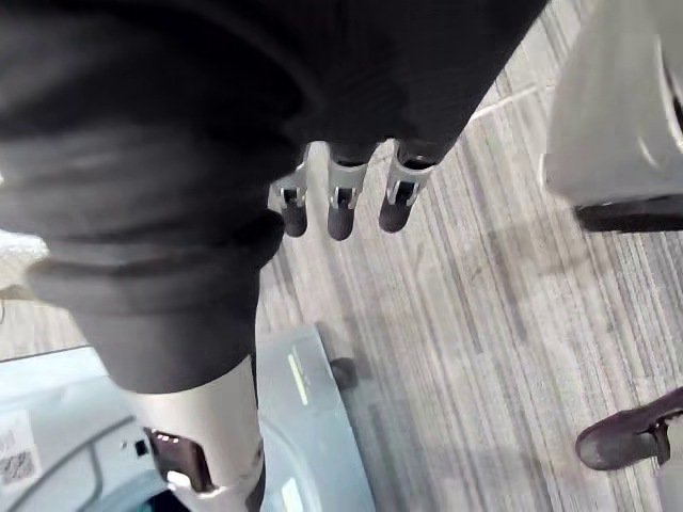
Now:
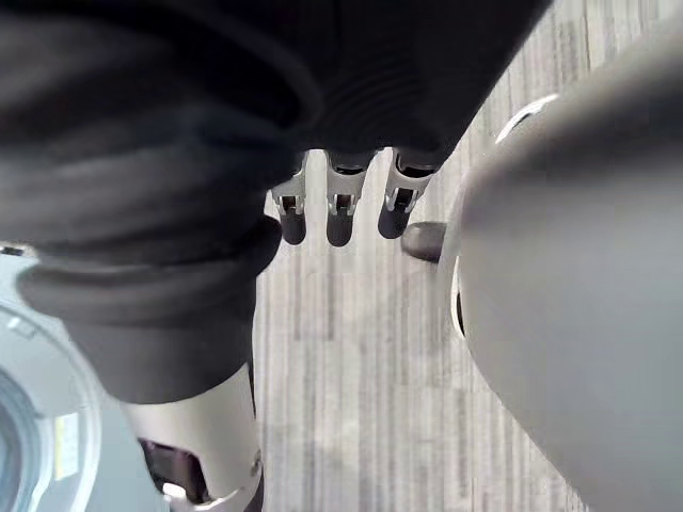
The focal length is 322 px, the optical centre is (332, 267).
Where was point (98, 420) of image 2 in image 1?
[306, 482]
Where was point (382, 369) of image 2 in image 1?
[599, 366]
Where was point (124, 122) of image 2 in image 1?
on the gripper
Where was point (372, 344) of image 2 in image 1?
[577, 338]
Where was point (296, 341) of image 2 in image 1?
[471, 354]
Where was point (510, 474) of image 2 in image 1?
out of view
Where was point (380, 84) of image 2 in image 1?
on the gripper
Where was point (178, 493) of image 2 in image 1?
on the gripper
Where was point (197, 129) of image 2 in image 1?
on the gripper
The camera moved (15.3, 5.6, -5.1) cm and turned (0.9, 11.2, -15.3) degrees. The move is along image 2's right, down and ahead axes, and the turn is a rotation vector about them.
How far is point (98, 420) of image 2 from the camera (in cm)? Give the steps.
Same point in image 1: (306, 482)
Lens distortion: small
Corrected for the turn = (306, 482) rotated by (-0.9, -11.2, 15.3) degrees = (179, 477)
Shift in x = 179 - 98 = 81 px
Pixels from centre = 179 - 332 = -153 px
Depth = (focal length * move right - pixels from centre * move ahead) / shift = (322 * 15.3 - (-153) * (-5.1)) / 81 = (4926.6 - 780.3) / 81 = 4146.3 / 81 = 51.2 cm
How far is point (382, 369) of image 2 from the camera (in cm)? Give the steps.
Same point in image 1: (599, 366)
Lens distortion: small
Corrected for the turn = (599, 366) rotated by (-0.9, -11.2, 15.3) degrees = (478, 411)
Shift in x = 478 - 382 = 96 px
Pixels from centre = 478 - 332 = 146 px
Depth = (focal length * move right - pixels from centre * move ahead) / shift = (322 * 15.3 - 146 * (-5.1)) / 96 = (4926.6 - (-744.6)) / 96 = 5671.2 / 96 = 59.1 cm
